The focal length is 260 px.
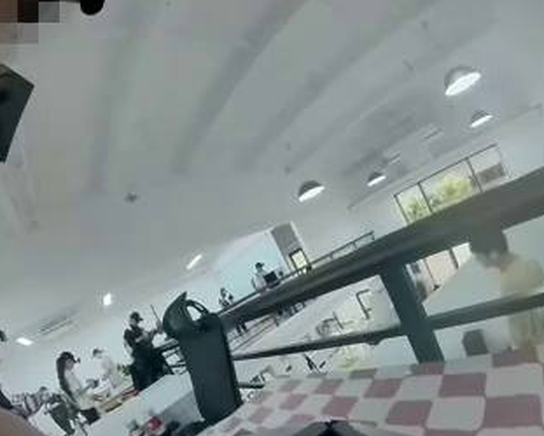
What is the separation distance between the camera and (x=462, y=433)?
228mm

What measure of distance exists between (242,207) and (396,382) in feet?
17.276

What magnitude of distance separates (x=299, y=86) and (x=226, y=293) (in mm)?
3973

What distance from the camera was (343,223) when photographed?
5792 millimetres

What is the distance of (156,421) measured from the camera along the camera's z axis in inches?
41.75

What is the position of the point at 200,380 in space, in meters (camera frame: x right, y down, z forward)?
(-0.378, 0.748, 1.119)

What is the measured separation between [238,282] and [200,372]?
4.343m

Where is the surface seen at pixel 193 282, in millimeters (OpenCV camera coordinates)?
(-1643, 1259, 5383)

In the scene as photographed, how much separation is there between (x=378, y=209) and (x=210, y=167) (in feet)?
12.092

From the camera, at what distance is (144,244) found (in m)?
4.886

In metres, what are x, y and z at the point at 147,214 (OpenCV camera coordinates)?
(-2.270, -0.136, 4.932)

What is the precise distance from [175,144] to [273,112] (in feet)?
5.426

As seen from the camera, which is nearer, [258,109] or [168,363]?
[168,363]

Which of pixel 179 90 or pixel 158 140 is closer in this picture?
pixel 179 90

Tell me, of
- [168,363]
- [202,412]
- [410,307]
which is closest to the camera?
[410,307]

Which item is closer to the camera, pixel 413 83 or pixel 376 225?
pixel 413 83

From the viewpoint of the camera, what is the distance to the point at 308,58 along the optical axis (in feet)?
12.509

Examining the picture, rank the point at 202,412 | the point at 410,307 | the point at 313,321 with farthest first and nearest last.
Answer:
1. the point at 313,321
2. the point at 202,412
3. the point at 410,307

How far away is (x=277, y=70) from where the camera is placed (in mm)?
3869

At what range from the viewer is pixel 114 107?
10.768 ft

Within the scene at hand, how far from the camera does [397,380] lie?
453mm

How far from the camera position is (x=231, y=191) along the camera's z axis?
5570 millimetres

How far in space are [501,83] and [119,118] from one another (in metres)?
6.403
